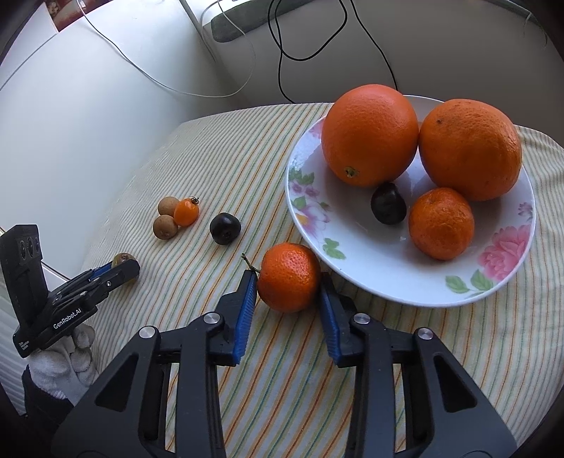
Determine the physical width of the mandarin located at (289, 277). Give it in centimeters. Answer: The mandarin located at (289, 277): about 3.1 centimeters.
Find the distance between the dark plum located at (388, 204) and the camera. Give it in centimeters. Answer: Roughly 11.6 centimeters from the viewpoint.
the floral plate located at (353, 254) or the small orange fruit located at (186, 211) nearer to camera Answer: Closer: the floral plate
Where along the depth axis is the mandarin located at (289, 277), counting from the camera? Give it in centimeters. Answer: Its depth is about 10.1 centimeters.
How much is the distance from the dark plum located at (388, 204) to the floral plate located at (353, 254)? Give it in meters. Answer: Approximately 0.038 meters.
